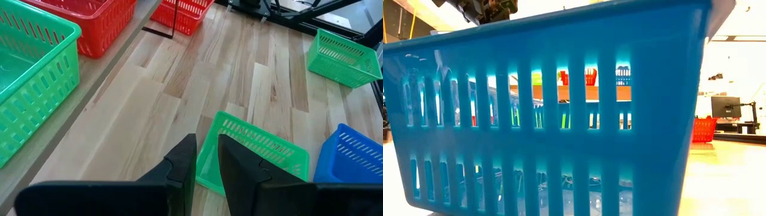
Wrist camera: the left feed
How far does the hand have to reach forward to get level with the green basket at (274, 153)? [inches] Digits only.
7.2
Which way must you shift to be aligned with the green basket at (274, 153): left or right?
right
